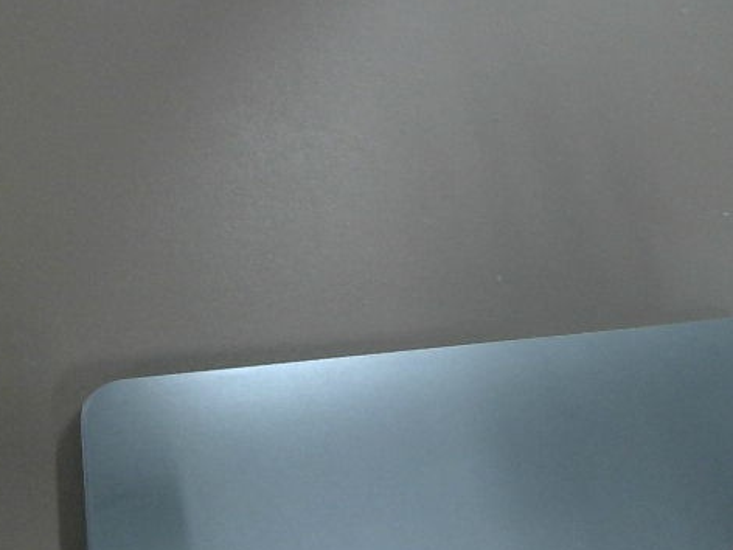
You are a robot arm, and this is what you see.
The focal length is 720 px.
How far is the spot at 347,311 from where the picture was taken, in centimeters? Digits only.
26.9

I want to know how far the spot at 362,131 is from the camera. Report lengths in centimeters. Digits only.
29.5

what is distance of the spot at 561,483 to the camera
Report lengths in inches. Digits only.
11.0

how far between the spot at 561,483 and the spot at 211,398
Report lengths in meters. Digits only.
0.138

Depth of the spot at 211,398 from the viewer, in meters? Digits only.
0.233

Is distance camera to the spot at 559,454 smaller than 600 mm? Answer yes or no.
yes

